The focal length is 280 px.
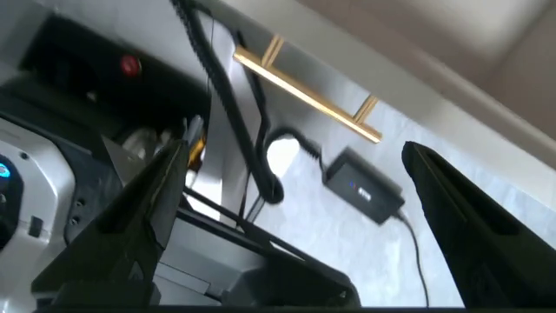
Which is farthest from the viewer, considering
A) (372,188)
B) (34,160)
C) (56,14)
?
(372,188)

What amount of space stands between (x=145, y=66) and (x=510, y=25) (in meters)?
0.500

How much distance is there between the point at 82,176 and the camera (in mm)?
296

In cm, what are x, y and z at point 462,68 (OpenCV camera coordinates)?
(19.1, -9.0, 28.8)

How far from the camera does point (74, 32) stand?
0.465 m

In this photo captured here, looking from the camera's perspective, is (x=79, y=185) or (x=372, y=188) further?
(x=372, y=188)

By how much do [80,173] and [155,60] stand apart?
258 mm

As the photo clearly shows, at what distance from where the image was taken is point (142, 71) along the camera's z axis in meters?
0.490

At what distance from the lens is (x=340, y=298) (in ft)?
0.994

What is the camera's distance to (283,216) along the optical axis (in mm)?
960

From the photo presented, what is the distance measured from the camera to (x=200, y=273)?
288 mm

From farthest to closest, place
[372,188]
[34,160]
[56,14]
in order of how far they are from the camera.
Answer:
1. [372,188]
2. [56,14]
3. [34,160]

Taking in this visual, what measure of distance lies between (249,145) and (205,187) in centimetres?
13.1

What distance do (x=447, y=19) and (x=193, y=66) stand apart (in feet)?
1.220

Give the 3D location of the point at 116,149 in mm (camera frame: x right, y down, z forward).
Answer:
(-180, -7, 318)

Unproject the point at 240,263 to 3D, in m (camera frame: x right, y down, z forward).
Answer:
(-0.037, 0.108, 0.287)

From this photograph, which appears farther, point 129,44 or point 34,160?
point 129,44

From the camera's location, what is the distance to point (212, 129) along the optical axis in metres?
0.510

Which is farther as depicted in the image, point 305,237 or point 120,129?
point 305,237

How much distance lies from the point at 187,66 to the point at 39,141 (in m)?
0.256

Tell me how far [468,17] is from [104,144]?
395 mm

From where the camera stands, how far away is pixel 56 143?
0.289 meters

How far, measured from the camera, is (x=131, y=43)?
470 millimetres
